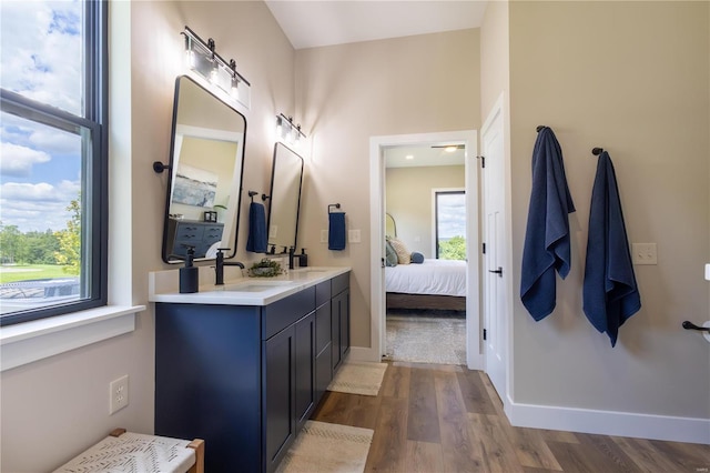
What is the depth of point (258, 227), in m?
2.305
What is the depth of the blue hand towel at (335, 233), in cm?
296.5
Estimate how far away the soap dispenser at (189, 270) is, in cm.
148.1
